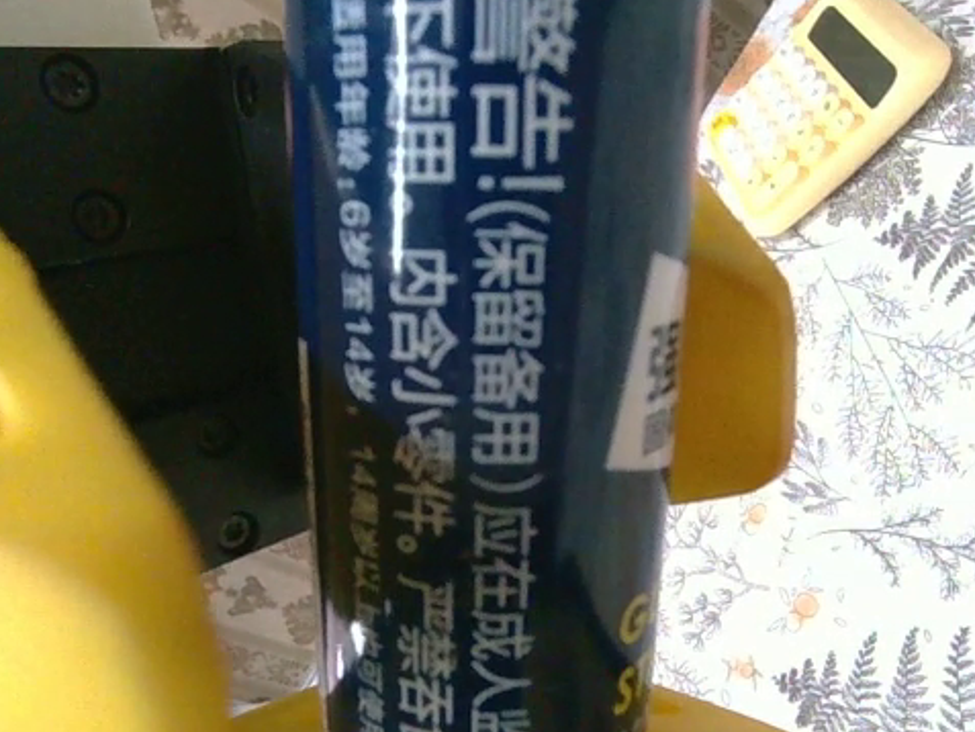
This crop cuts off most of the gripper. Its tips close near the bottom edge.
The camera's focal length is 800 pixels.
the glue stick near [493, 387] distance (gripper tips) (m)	0.06
